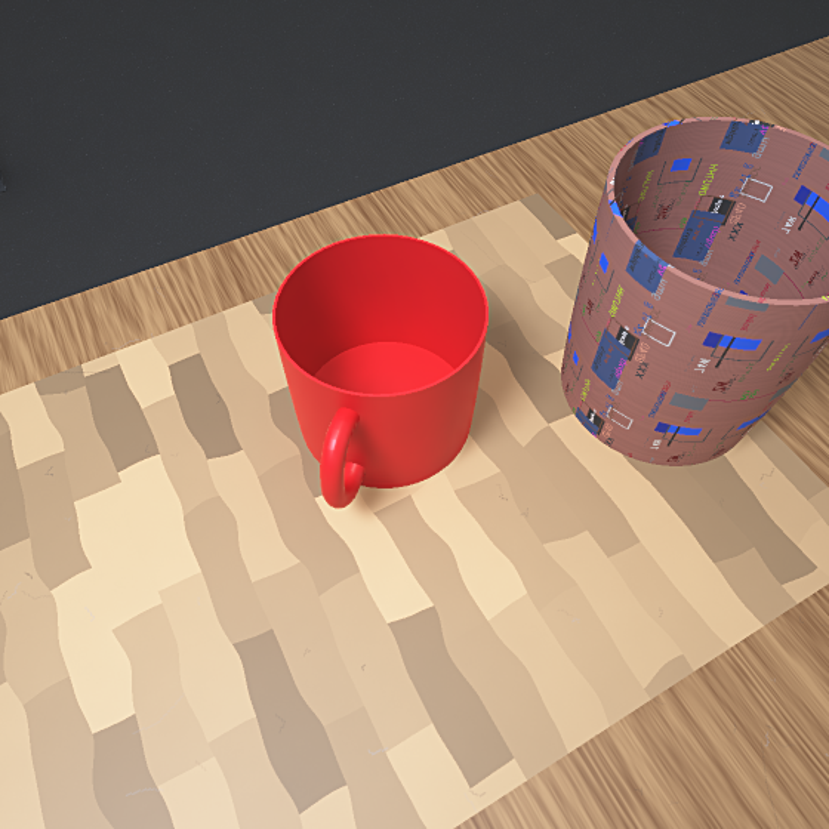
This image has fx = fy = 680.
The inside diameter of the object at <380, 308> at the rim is 91 mm.
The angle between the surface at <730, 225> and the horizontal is 88°.
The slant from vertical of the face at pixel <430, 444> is 1°.
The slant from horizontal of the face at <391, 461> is 89°.
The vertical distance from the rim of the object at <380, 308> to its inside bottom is 76 mm.
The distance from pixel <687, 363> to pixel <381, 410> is 125 mm.
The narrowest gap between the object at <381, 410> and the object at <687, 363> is 46 mm.
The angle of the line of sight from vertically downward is 33°.
